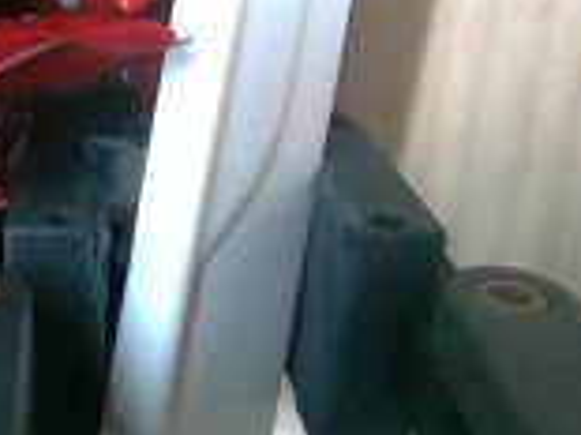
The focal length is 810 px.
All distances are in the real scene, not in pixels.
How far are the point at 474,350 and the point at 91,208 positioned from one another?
0.036 meters

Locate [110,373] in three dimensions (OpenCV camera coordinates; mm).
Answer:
(-19, 16, 83)

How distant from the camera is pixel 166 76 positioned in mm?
80

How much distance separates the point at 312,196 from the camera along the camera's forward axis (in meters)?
0.086

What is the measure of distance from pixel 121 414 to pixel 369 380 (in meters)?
0.025

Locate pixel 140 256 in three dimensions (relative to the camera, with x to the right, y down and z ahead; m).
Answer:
(-0.015, 0.004, 0.081)

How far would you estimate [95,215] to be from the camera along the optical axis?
0.078 m

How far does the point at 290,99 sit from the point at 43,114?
30 millimetres

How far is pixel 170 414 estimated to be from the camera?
8.2cm

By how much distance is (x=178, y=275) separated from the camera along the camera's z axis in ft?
0.260

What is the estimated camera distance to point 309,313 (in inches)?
3.38

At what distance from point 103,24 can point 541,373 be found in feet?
0.157

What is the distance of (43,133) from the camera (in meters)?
0.089

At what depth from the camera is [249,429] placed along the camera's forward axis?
89 mm

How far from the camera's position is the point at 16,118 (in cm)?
9.0

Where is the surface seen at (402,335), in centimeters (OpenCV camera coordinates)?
(1.0, 1.1, 8.0)
